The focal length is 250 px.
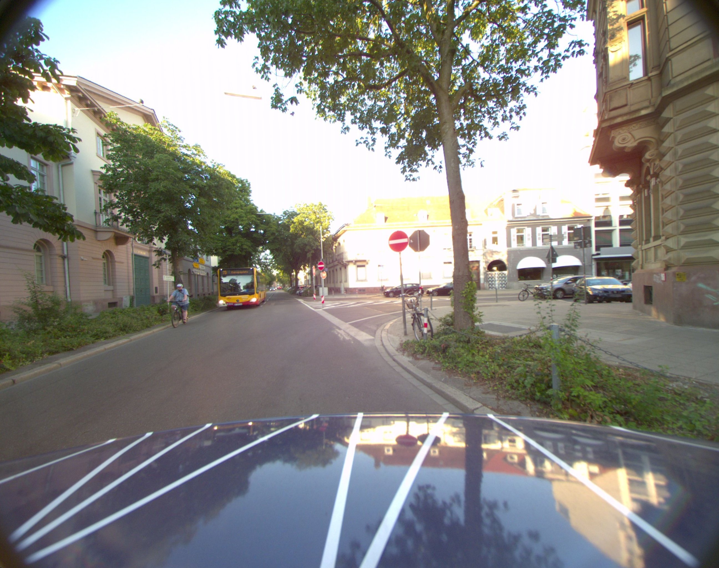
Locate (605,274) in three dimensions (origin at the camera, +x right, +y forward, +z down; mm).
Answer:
(29352, 30319, -1528)

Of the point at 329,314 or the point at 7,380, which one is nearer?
the point at 7,380

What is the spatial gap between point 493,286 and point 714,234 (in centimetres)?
2789

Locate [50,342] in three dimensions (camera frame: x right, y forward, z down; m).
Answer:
(-7.93, 6.46, 1.41)

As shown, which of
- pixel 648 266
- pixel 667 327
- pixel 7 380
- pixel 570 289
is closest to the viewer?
pixel 7 380

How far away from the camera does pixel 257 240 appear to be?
31730 millimetres

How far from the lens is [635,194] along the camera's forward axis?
779 cm

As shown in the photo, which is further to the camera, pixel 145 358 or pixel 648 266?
pixel 648 266

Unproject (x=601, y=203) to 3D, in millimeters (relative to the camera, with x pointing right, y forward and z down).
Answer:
(28531, 29920, -9839)

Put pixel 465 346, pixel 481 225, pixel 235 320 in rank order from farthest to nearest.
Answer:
1. pixel 481 225
2. pixel 235 320
3. pixel 465 346

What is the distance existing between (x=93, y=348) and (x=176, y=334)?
8.44 ft

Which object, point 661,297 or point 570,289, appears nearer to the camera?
point 661,297

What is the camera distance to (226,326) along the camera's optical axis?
1113cm

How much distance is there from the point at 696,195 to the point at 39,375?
14.0m

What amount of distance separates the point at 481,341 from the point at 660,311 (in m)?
5.08

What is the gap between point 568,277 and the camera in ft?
100

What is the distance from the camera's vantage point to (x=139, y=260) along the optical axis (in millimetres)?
22293

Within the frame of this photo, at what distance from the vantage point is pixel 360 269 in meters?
32.4

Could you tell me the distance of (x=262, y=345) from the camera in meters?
7.09

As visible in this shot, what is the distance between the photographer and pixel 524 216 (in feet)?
100

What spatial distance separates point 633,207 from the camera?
306 inches

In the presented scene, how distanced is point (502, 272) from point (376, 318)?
85.5ft

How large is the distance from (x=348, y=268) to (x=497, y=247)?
1862cm
